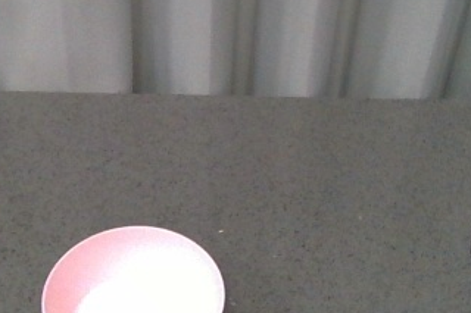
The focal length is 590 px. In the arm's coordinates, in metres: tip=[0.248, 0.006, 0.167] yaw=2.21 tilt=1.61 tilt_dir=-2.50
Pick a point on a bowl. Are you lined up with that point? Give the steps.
Bowl: at (133, 310)
Spot straight below the gripper: below the image
Offset right in the image ≈ -0.043 m
Offset up in the image ≈ 0.227 m
Image right, in the arm's axes = (cos(yaw), sin(yaw)) = (cos(2.21), sin(2.21)) = (-0.597, 0.803)
Image up, in the arm's axes = (-sin(yaw), cos(yaw)) = (-0.803, -0.597)
Move = offset right × image right + offset up × image up = -0.043 × (-0.597, 0.803) + 0.227 × (-0.803, -0.597) = (-0.157, -0.170) m
New position = tip + move = (0.248, 0.006) + (-0.157, -0.170) = (0.091, -0.164) m
Distance to move = √((-0.157)² + (-0.170)²) = 0.231 m
Lined up (within 0.02 m)? 0.231 ≥ 0.02, so no
